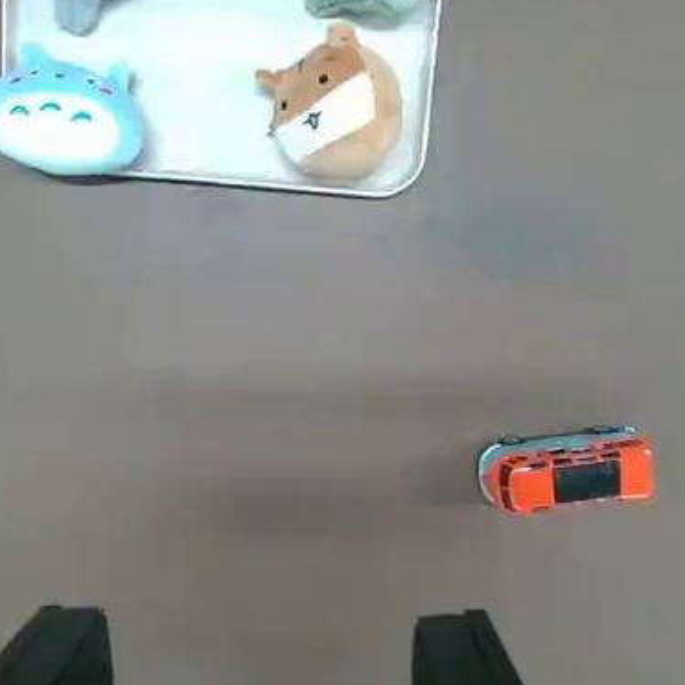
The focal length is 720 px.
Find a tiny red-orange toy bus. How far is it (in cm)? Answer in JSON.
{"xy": [534, 474], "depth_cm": 52.2}
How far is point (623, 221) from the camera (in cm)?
53.9
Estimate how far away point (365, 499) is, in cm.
57.5
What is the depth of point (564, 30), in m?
0.513
